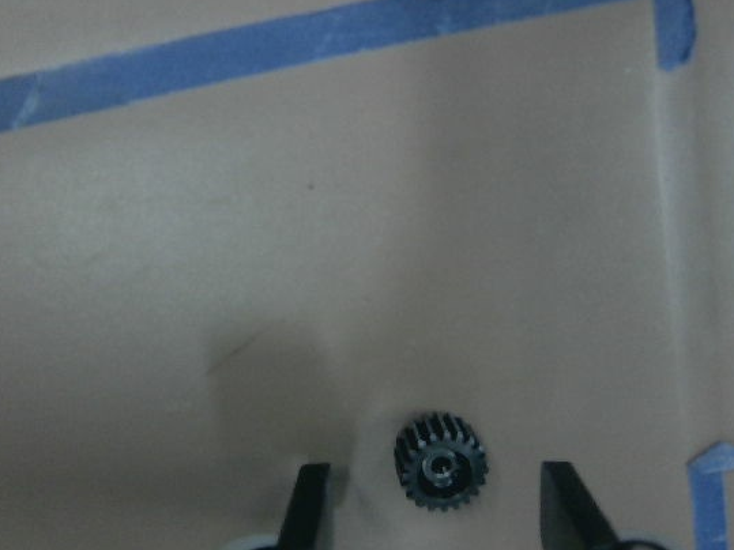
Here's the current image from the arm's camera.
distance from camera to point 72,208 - 0.136 m
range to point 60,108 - 0.131 m
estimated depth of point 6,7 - 0.125 m
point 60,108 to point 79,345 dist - 0.051 m
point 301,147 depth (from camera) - 0.138 m
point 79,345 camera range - 0.144 m
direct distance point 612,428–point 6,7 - 0.169 m
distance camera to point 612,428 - 0.165 m
